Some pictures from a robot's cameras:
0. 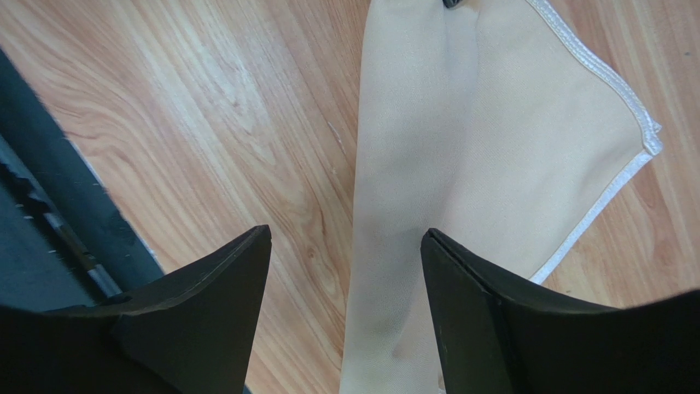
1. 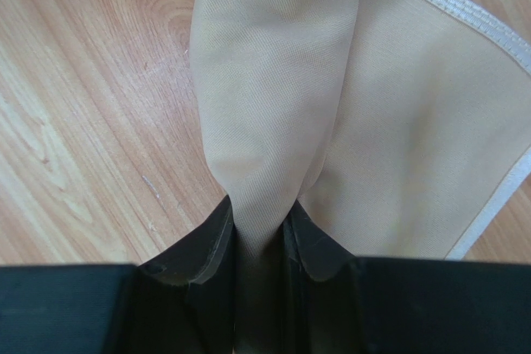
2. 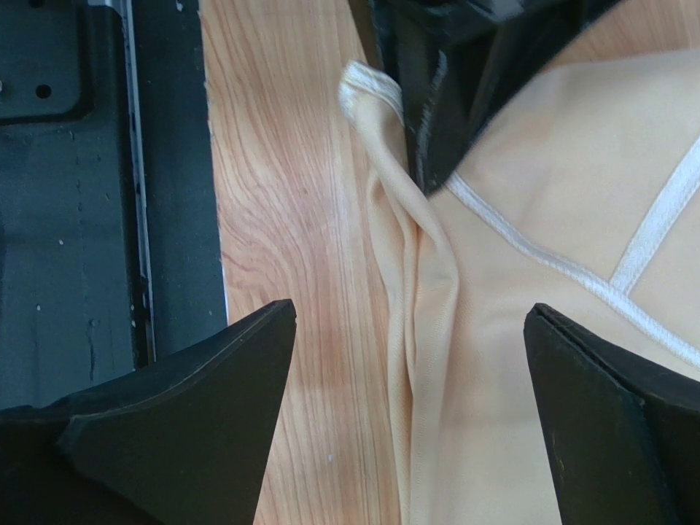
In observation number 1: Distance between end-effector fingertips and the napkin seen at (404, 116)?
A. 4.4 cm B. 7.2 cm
B. 7.2 cm
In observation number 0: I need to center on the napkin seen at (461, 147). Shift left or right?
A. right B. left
A. right
